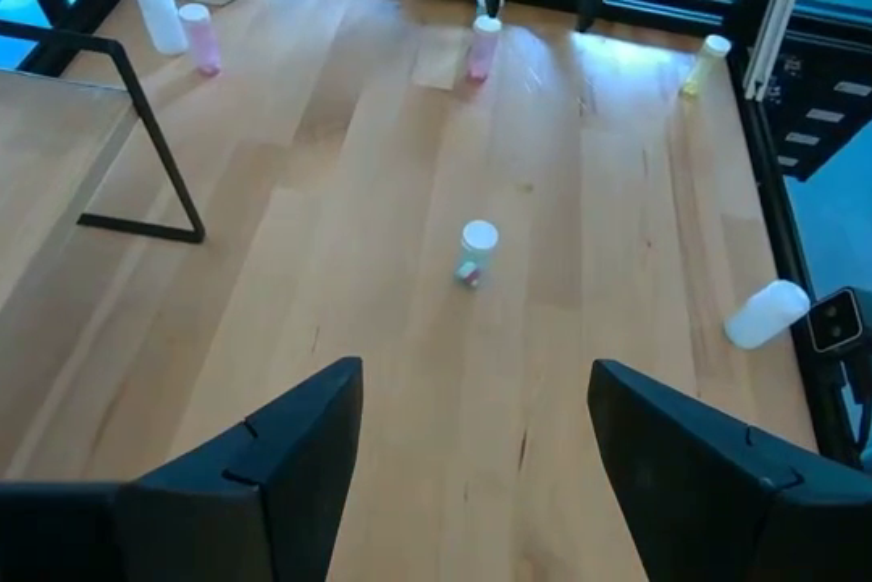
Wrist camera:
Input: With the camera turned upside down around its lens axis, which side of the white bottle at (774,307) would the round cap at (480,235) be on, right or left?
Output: right
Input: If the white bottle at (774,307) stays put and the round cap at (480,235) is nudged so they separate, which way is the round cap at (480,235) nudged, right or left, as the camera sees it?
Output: left
